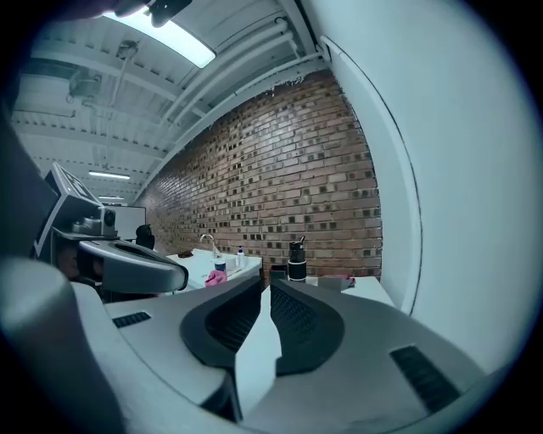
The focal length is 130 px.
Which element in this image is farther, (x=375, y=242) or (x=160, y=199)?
(x=160, y=199)

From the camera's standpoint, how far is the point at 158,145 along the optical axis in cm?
208.0

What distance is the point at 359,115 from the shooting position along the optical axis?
2.035 feet

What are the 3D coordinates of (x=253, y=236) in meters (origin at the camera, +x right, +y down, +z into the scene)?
(-0.143, 0.163, 1.048)

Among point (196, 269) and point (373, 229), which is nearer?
point (373, 229)

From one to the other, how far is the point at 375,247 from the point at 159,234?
3472mm

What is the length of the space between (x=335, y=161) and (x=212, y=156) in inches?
50.92

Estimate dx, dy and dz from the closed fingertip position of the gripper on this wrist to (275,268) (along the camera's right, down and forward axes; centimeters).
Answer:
(3.2, 22.4, 54.9)

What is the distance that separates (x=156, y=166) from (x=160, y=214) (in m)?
1.665

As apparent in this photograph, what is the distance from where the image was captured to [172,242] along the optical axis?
1873 millimetres

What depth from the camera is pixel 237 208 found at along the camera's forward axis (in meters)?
1.138

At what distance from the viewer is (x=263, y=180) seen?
1.010 metres

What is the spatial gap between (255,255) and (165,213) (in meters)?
2.194

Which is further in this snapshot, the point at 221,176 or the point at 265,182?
the point at 221,176

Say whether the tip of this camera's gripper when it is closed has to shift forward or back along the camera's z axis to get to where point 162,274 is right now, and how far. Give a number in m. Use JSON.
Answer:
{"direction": "back", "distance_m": 0.021}

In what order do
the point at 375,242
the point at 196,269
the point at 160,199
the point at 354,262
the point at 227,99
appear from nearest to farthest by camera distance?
the point at 375,242
the point at 354,262
the point at 196,269
the point at 227,99
the point at 160,199

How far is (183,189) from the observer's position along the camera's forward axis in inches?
65.68

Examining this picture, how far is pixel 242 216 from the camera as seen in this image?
1.108 metres

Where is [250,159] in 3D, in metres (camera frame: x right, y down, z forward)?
(-0.175, -0.501, 1.075)

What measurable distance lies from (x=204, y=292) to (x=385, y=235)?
33.48 inches

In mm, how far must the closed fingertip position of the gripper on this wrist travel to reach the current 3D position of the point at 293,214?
804

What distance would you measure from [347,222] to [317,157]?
47.6cm

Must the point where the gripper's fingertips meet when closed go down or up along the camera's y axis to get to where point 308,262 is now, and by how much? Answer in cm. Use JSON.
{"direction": "down", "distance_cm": 26.1}

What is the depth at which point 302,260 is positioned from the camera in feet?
1.990

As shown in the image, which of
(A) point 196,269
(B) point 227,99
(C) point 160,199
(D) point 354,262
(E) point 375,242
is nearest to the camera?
(E) point 375,242

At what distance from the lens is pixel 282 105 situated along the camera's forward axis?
3.067 feet

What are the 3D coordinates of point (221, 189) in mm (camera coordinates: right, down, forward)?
(-504, -274, 1248)
